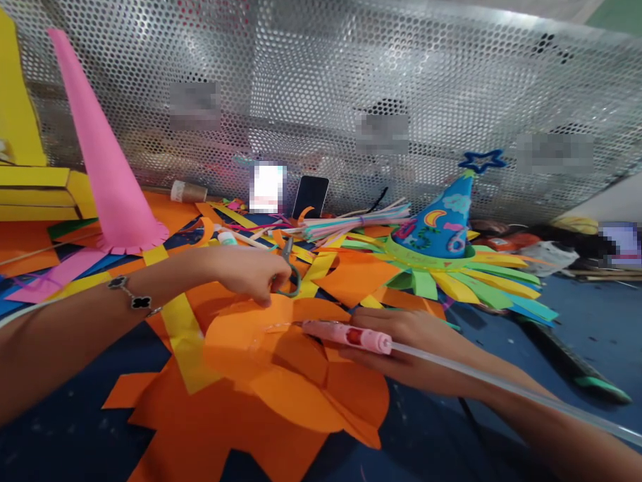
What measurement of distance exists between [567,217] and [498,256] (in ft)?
1.241

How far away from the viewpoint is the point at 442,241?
16.41 inches

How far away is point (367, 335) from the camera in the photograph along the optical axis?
223mm

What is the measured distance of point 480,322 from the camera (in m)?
0.411

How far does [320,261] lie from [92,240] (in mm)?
406

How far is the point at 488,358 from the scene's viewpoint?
0.800 ft

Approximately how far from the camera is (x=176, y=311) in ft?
0.878

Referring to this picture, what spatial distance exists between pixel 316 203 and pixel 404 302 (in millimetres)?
332

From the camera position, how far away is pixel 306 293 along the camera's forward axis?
0.351 meters

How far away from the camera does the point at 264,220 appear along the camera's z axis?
1.690 feet

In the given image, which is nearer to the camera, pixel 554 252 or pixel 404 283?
pixel 404 283

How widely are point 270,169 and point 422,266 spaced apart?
0.415 metres

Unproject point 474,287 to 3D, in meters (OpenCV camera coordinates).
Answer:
(0.232, 0.094, 0.391)

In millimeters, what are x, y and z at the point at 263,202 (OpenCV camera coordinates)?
(-138, -121, 499)

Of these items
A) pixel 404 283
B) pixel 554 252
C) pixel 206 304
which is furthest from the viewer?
pixel 554 252

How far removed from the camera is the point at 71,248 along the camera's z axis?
0.987ft

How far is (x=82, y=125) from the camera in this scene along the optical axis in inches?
8.32

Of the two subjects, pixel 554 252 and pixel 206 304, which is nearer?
pixel 206 304

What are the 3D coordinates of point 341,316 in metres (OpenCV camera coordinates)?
(0.025, 0.137, 0.317)

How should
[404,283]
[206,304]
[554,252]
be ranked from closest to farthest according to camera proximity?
[206,304]
[404,283]
[554,252]

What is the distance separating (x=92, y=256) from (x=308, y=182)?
46.4 centimetres

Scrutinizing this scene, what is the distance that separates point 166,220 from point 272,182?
260mm
